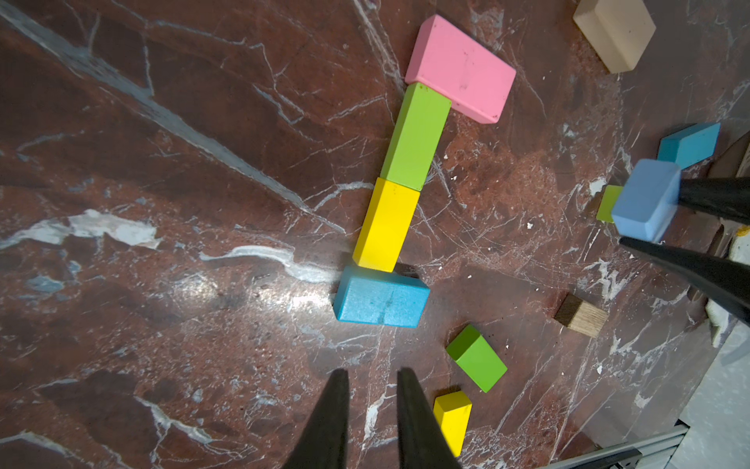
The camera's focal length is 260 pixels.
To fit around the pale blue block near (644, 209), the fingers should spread 3.0 cm.
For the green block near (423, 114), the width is 2.6 cm.
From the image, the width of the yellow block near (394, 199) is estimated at 2.7 cm.
